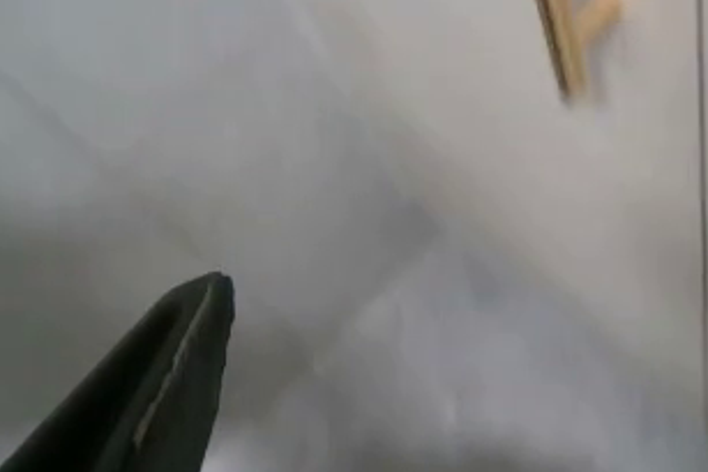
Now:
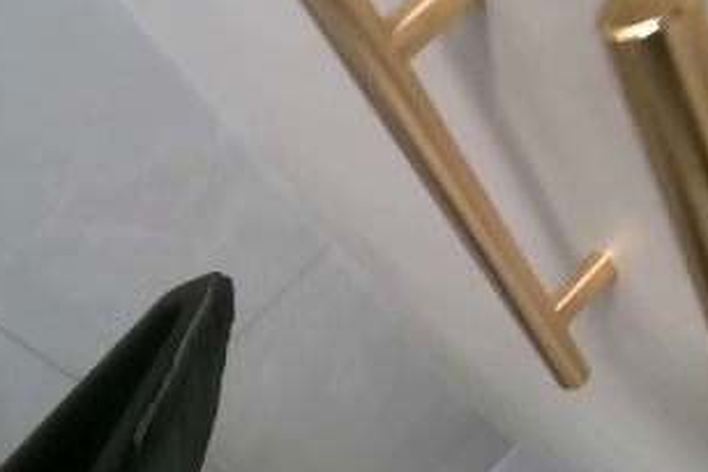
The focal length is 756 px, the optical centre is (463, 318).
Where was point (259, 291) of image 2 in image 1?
[225, 50]
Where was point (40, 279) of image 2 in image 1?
[15, 8]
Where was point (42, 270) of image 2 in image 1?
out of view
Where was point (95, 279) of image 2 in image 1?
[69, 16]
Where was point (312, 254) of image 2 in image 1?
[278, 19]
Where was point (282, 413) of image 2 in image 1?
[239, 177]
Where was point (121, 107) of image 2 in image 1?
out of view
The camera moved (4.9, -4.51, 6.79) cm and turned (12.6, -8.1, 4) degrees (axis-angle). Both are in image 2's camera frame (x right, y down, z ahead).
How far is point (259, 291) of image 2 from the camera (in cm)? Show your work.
Match in image 1: (225, 50)
Lens distortion: small
Without the rotation = (225, 50) rotated by (-12.6, 8.1, -4) degrees = (336, 244)
Parallax in x = 336 - 259 = 77 px
Pixels from centre = 336 - 463 = -127 px
Depth = (focal length × move right - pixels from centre × move ahead) / parallax = (756 × 4.9 - (-127) × 6.79) / 77 = (3704.4 - (-862.33)) / 77 = 4566.73 / 77 = 59.3 cm
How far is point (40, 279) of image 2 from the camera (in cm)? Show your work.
Match in image 1: (15, 8)
Lens distortion: small
Without the rotation = (15, 8) rotated by (-12.6, 8.1, -4) degrees = (157, 227)
Parallax in x = 157 - 40 = 117 px
Pixels from centre = 157 - 463 = -306 px
Depth = (focal length × move right - pixels from centre × move ahead) / parallax = (756 × 4.9 - (-306) × 6.79) / 117 = (3704.4 - (-2077.74)) / 117 = 5782.14 / 117 = 49.4 cm
